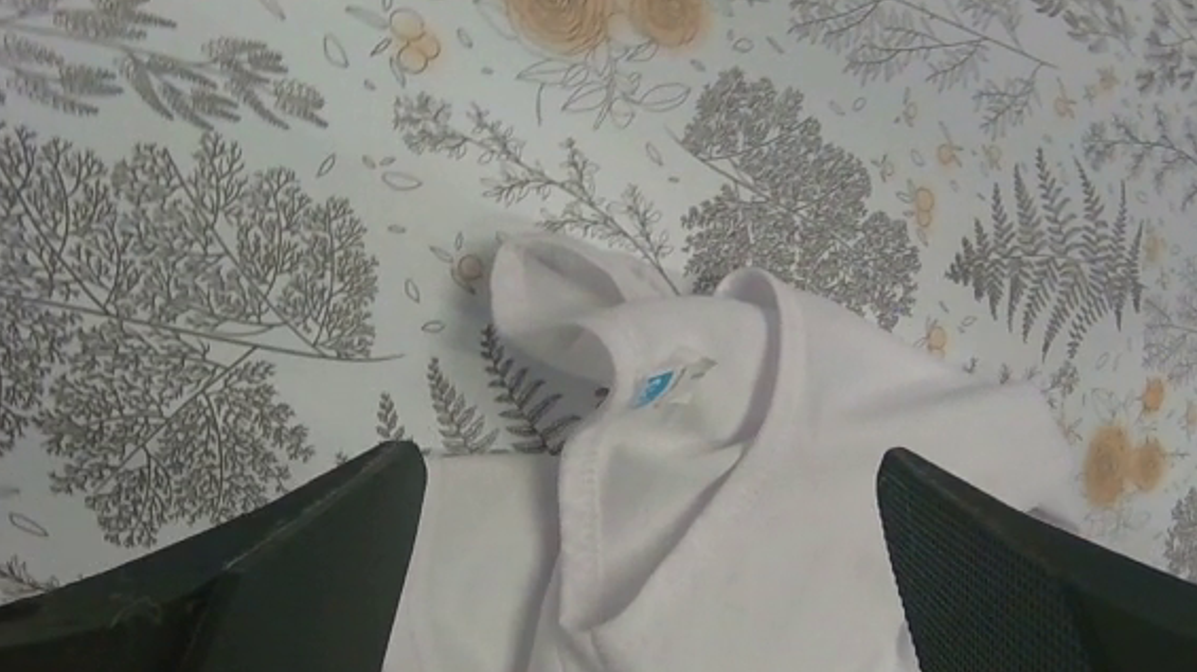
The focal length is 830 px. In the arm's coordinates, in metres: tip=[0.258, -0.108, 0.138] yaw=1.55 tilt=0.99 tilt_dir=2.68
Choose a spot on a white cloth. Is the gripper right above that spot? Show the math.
White cloth: pixel (651, 664)
Where the gripper would land: (430, 418)
Offset right in the image ≈ 0.057 m
Offset up in the image ≈ -0.075 m
Image right, in the arm's axes = (cos(yaw), sin(yaw)) = (cos(1.55), sin(1.55)) = (0.021, 1.000)
Image up, in the arm's axes = (-sin(yaw), cos(yaw)) = (-1.000, 0.021)
Move = offset right × image right + offset up × image up = 0.057 × (0.021, 1.000) + (-0.075) × (-1.000, 0.021) = (0.076, 0.055) m
Target = tip + move = (0.258, -0.108) + (0.076, 0.055) = (0.334, -0.053) m
Distance to move = √(0.076² + 0.055²) = 0.094 m
Lined up (within 0.02 m)? 0.094 ≥ 0.02, so no
